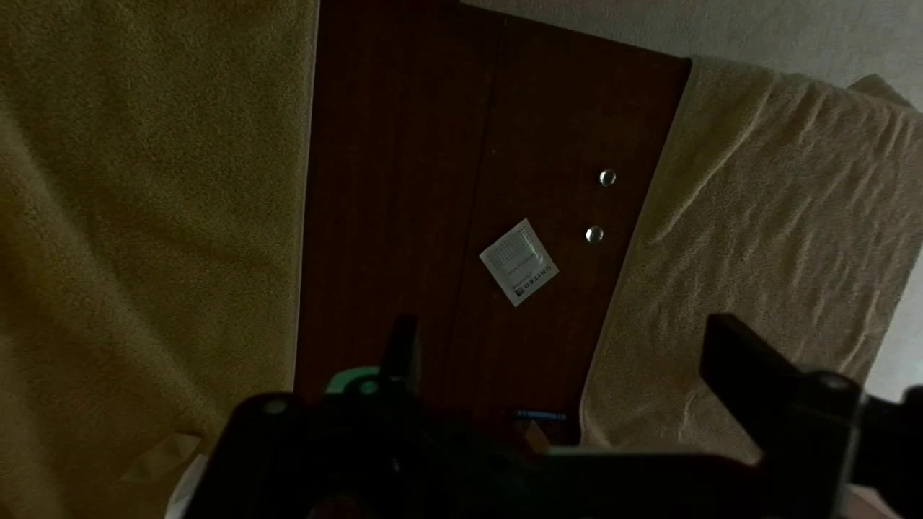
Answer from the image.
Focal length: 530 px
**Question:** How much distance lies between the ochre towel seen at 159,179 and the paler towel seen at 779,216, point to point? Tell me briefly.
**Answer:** approx 69.0 cm

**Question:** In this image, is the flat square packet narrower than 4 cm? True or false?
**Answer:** False.

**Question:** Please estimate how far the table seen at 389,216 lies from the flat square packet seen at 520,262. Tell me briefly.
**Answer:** Roughly 15.1 cm.

